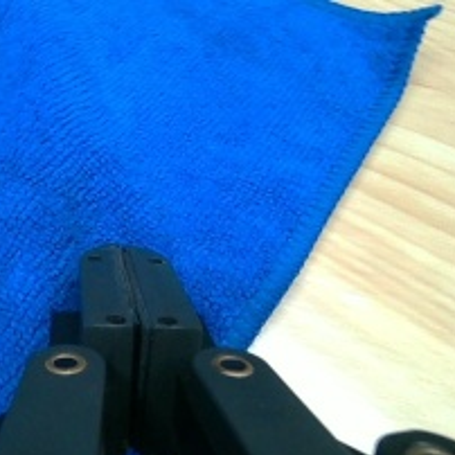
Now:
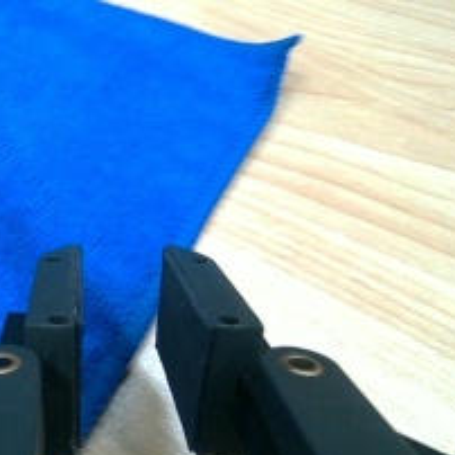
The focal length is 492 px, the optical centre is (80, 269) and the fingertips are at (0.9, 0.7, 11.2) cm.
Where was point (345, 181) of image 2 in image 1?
[430, 186]
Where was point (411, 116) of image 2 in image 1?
out of view
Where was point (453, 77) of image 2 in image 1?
out of view
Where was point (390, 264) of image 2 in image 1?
out of view
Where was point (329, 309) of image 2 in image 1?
[411, 338]
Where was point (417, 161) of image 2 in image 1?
out of view
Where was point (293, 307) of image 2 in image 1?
[370, 333]
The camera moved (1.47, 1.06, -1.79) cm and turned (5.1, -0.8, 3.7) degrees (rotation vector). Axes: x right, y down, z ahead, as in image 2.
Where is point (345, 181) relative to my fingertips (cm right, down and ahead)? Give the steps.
Match in image 1: (430, 186)
Lens distortion: small
With the camera's turn undone = (430, 186) rotated by (-5.1, 0.8, -3.7) degrees = (431, 207)
Disparity in x = 431 − 345 = 86 px
Pixels from centre = 431 − 80 = 351 px
Depth = (focal length × move right − pixels from centre × move ahead) / disparity = (492 × 1.47 − 351 × (-1.79)) / 86 = (723.24 − (-628.29)) / 86 = 1351.53 / 86 = 15.7 cm
Right of the camera ≈ 8.6 cm
Down from the camera ≈ -2.9 cm
From the fingertips = (right, down, depth) − fingertips = (8.6, -2.9, 15.7) − (0.9, 0.7, 11.2) = (7.7, -3.6, 4.5) cm
If I closed now, would that point be between the fingertips? no
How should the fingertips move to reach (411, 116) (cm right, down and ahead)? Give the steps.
Match in image 1: out of view, so can't triangulate
Depth ≈ 17.1 cm
Right of the camera = (x − centre x) × depth / focal length = (411 − 80) × 17.1 / 492 = 11.5 cm
Down from the camera = (y − centre y) × depth / focal length = (116 − 269) × 17.1 / 492 = -5.3 cm
From the fingertips = (right, down, depth) − fingertips = (11.5, -5.3, 17.1) − (0.9, 0.7, 11.2) = (10.6, -6.0, 5.9) cm
If I closed now, would that point be between the fingertips? no
